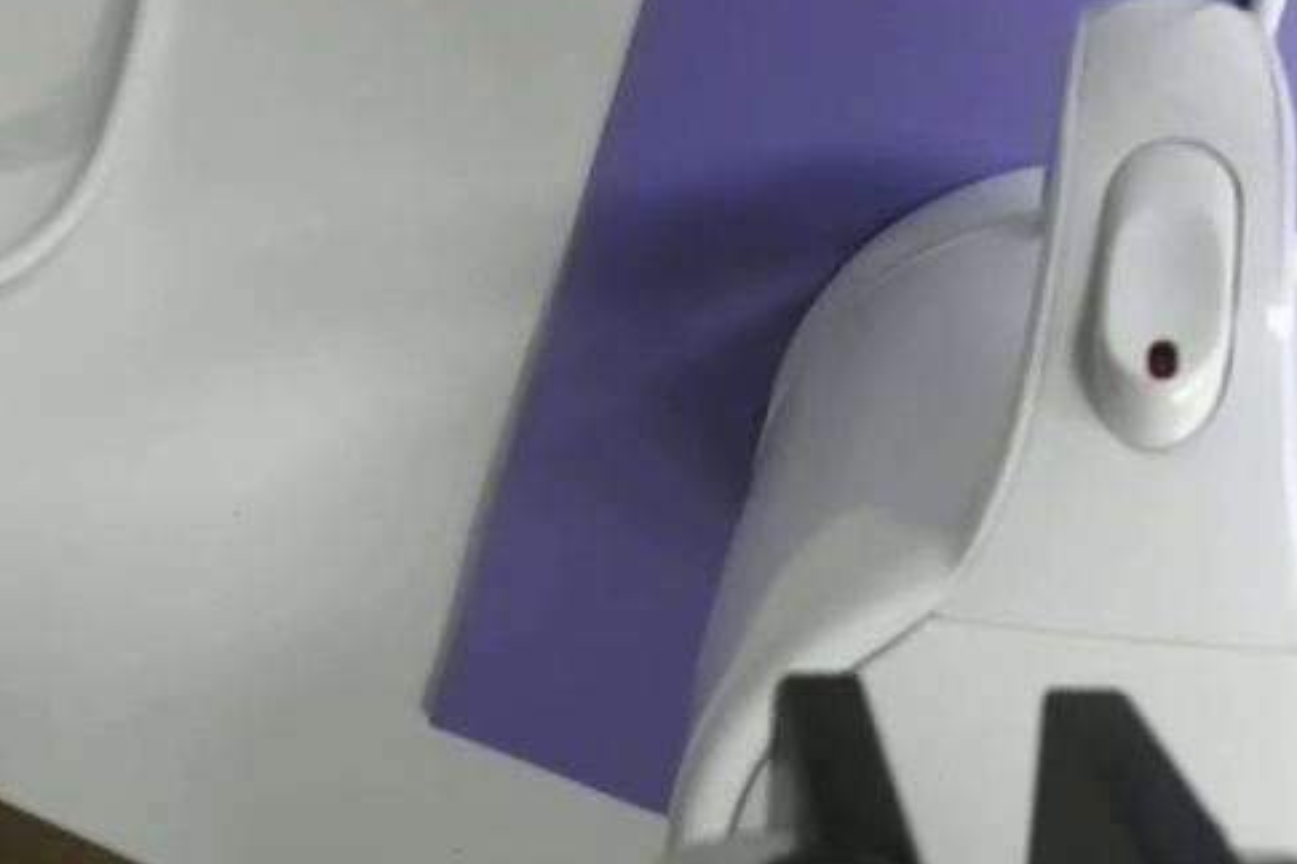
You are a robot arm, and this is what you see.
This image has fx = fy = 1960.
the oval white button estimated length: 41 millimeters.
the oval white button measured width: 18 millimeters.
